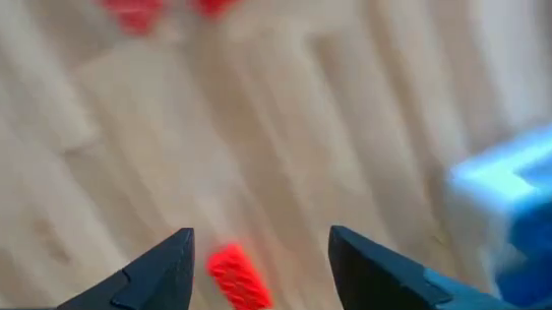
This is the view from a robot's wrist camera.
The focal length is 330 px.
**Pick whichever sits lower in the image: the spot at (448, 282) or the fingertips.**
the spot at (448, 282)

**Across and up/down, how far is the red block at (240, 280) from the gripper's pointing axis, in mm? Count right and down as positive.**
-5, 125

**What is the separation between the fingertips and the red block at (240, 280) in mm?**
193

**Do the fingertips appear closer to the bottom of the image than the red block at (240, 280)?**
no

